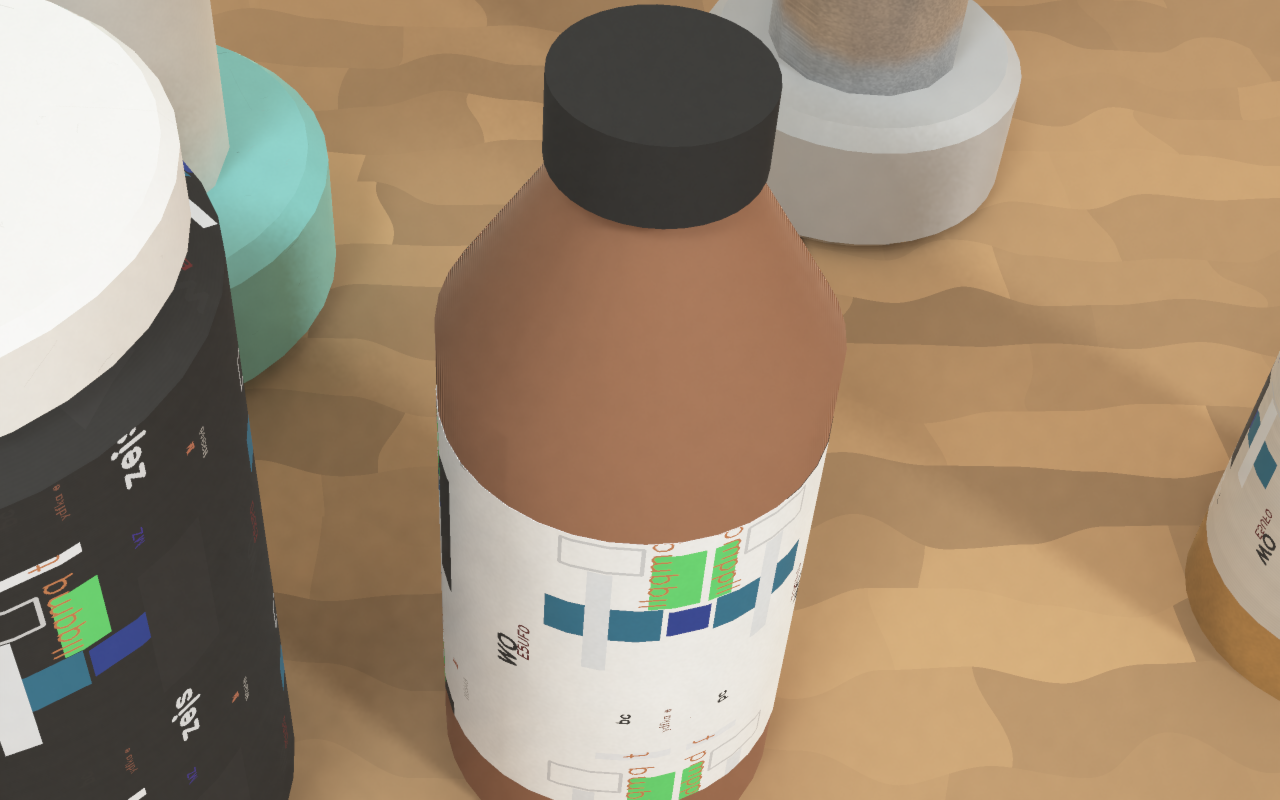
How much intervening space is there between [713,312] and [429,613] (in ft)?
0.428

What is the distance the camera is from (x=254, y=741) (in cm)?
27.2

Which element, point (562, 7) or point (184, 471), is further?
point (562, 7)

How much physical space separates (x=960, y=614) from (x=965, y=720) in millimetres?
25

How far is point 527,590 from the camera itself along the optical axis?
0.256 metres

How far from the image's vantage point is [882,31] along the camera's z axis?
0.389m

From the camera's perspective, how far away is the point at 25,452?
19.7cm

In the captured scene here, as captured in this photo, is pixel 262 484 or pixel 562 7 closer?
pixel 262 484

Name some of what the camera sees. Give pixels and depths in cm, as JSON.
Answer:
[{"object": "bottle", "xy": [631, 427], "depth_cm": 23.1}]

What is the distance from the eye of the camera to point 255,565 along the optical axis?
256 millimetres

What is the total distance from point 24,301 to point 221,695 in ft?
0.273

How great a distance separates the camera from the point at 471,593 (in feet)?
0.884

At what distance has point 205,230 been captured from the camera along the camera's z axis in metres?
0.227

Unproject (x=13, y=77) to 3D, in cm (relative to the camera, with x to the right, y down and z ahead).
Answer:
(-7.7, -4.0, 21.7)

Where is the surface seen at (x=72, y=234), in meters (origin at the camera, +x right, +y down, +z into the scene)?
(-0.064, -0.019, 0.198)

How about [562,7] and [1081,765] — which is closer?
[1081,765]

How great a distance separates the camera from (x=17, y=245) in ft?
0.643

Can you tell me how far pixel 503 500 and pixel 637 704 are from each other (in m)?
0.045
